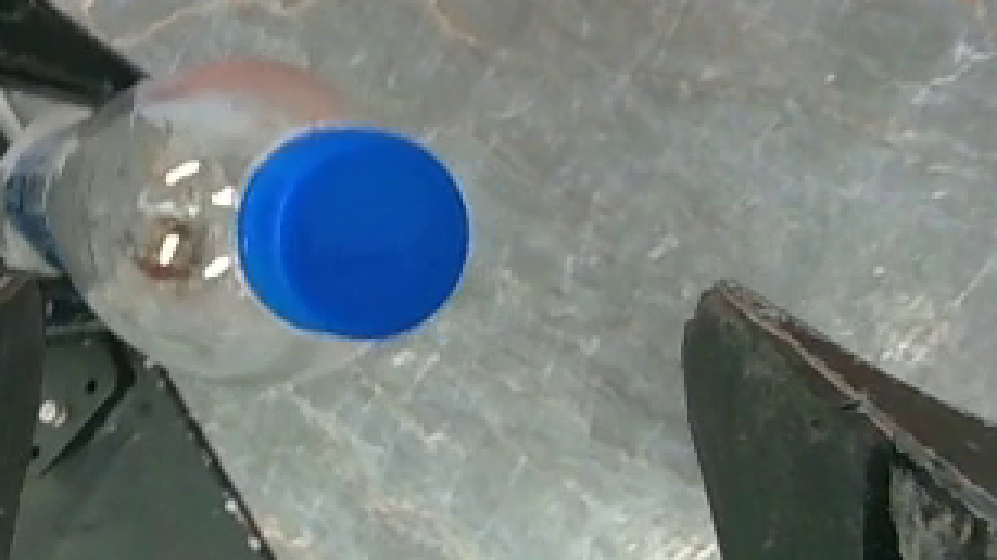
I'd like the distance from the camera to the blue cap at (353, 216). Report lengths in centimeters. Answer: 17.6 cm
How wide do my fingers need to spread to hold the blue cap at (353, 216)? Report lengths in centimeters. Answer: 3.2 cm
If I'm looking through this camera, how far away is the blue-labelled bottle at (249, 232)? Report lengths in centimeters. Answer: 18.1 cm
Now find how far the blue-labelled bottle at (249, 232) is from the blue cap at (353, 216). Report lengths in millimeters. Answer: 16 mm
